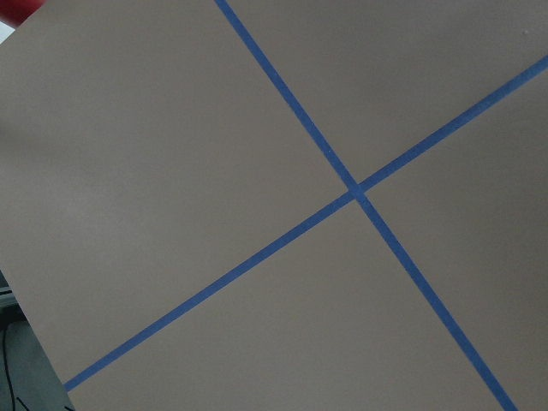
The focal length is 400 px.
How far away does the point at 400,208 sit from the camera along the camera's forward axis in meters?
0.378

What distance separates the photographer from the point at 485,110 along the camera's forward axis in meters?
0.364

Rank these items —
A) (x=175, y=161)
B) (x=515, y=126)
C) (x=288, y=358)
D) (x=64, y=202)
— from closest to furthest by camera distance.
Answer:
1. (x=515, y=126)
2. (x=288, y=358)
3. (x=175, y=161)
4. (x=64, y=202)

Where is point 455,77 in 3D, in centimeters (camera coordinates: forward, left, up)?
(37.0, -16.9, 12.1)

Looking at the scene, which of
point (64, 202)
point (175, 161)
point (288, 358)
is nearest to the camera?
point (288, 358)

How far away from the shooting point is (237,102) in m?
0.417

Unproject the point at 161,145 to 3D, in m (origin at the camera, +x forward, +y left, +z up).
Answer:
(0.435, 0.123, 0.069)

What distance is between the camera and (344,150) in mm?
391

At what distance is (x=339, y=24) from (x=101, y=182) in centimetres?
30.7

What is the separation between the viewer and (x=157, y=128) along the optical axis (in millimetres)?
437

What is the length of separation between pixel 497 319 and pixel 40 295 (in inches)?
19.09

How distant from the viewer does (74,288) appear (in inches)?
17.90

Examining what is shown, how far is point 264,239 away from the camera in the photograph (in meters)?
0.406

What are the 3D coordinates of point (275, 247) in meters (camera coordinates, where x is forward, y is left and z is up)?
(0.404, -0.001, -0.041)

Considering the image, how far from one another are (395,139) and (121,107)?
0.299 metres

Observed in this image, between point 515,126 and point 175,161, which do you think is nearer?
point 515,126

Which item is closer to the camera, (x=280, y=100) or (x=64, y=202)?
(x=280, y=100)

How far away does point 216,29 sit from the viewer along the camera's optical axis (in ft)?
1.394

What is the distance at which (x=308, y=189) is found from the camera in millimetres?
398

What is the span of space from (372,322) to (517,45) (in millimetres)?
287

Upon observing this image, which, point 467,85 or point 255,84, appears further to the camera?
point 255,84

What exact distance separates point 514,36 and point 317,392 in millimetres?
381

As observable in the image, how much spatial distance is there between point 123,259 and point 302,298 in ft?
0.665
